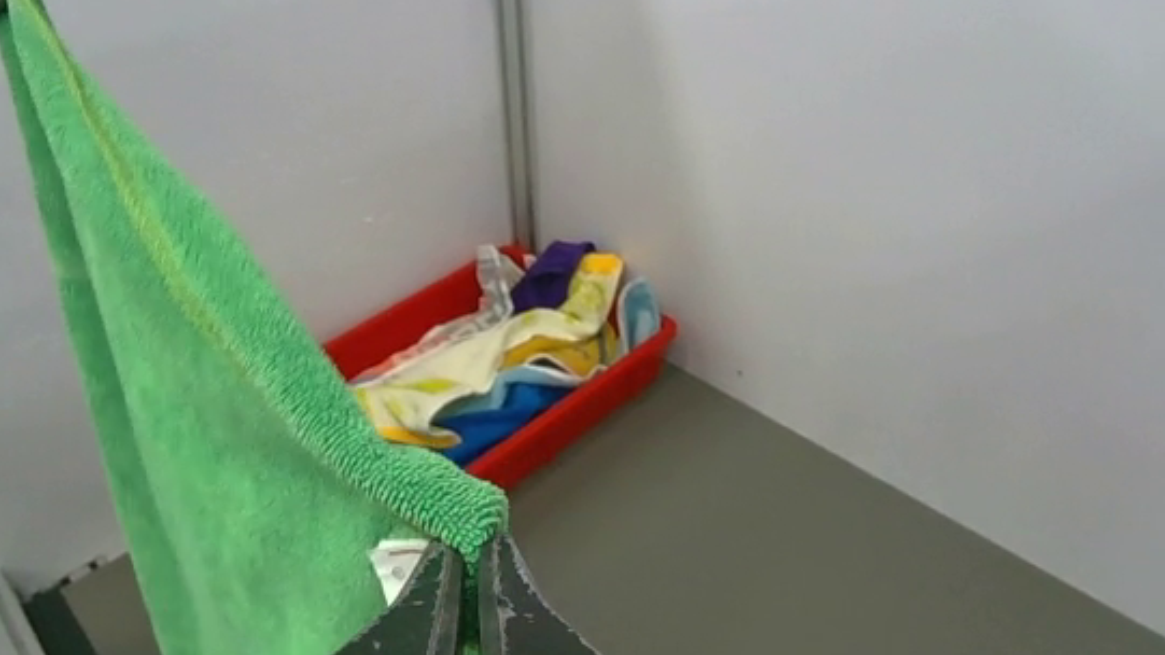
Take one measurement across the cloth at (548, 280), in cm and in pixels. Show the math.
Physical span ≈ 10.1 cm
Opposite edges: (527, 309), (577, 244)
Apparent span = √((577 - 527)² + (309 - 244)²) = 82 px
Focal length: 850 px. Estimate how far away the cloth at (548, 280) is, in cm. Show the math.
Depth = focal length · physical span / apparent span = 850 · 10.1 / 82 = 104.7 cm
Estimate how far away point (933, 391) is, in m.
0.774
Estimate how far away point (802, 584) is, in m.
0.782
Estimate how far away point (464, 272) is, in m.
1.101
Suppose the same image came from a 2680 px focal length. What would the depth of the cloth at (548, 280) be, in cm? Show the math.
Depth = focal length · physical span / apparent span = 2680 · 10.1 / 82 = 330.1 cm
